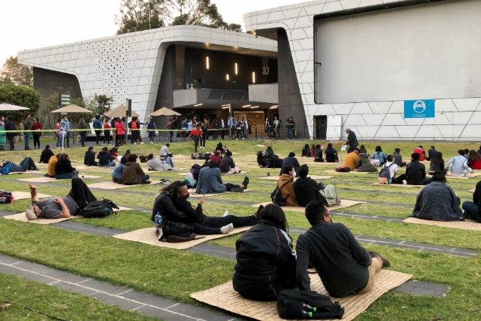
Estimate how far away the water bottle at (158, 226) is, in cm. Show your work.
Edges: (158, 212), (158, 237)
Physical size ~ 38.9 cm
Size in pixels = 237 - 212 = 25 px
Focal length ~ 540 px
Depth = focal length * physical size / size in pixels = 540 * 38.9 / 25 = 840.2 cm
